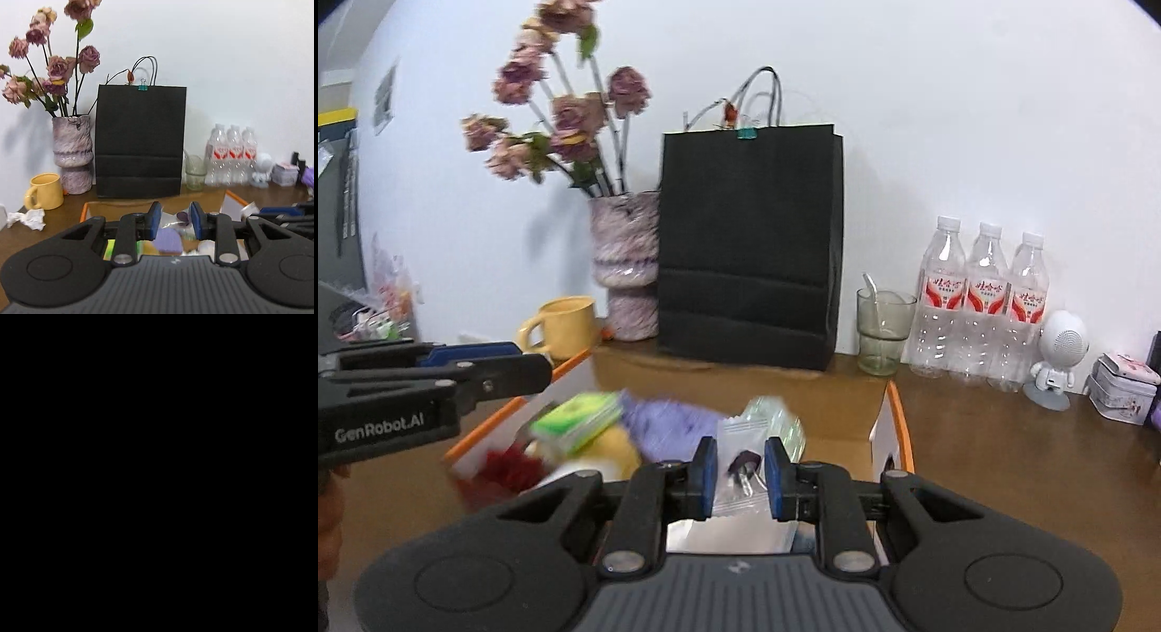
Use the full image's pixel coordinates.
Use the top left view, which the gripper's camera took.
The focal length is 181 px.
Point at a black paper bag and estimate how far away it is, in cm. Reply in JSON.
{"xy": [139, 142], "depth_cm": 49.7}
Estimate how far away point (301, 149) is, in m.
0.748
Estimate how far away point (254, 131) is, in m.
0.673
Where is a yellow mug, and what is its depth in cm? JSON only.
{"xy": [45, 190], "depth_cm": 37.8}
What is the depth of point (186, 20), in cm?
50.9
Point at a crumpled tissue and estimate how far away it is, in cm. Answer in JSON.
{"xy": [30, 217], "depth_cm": 31.4}
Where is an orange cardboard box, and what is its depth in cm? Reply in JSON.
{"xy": [232, 197], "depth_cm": 41.0}
